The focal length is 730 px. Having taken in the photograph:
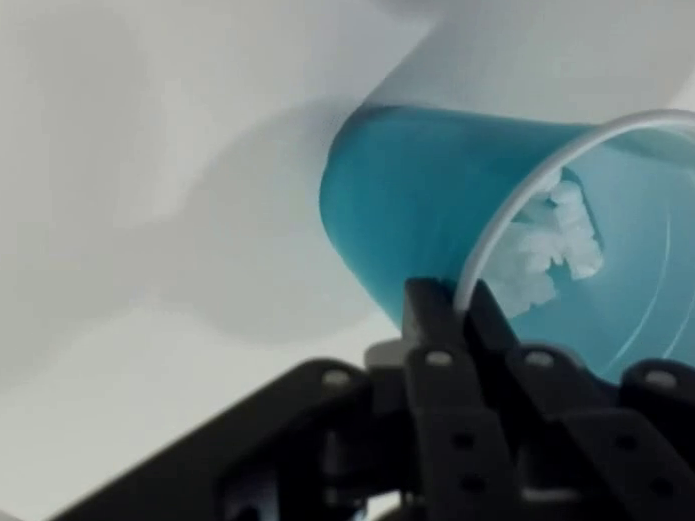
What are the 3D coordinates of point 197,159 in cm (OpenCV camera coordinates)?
(-5.4, -3.6, 25.9)

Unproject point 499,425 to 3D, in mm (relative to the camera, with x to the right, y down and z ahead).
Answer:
(21, 23, 103)

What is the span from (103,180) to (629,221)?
17.3 cm

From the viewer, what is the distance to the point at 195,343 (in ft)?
1.010

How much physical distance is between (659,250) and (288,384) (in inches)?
5.39

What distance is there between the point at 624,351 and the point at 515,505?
0.142 meters

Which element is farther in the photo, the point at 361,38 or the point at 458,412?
the point at 361,38

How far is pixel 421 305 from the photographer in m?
0.154

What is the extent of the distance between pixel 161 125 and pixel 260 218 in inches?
2.08

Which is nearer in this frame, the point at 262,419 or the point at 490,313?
the point at 262,419

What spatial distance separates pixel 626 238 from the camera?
0.217 meters

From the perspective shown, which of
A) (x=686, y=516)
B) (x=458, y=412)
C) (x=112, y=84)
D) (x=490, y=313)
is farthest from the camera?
(x=112, y=84)

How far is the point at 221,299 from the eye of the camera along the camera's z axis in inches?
11.71

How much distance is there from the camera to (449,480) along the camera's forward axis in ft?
0.298

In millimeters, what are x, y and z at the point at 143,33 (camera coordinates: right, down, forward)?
(-65, -72, 229)

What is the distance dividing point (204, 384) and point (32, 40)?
0.163 meters

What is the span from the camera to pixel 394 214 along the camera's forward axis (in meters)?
0.201

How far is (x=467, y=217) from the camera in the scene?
0.544ft

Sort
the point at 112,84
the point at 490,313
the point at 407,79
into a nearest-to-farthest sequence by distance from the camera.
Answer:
1. the point at 490,313
2. the point at 112,84
3. the point at 407,79

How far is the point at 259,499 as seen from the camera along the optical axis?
0.101 m

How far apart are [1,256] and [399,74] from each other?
159 mm

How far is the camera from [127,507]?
0.090 m

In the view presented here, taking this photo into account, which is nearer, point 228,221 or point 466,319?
point 466,319
